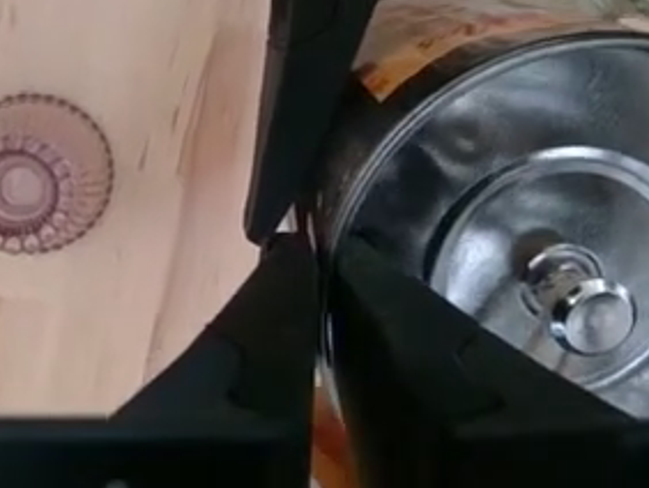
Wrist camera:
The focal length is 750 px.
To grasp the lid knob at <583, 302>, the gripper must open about 1.1 centimetres.
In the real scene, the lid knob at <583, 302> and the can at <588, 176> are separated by 1.8 centimetres, point to point.
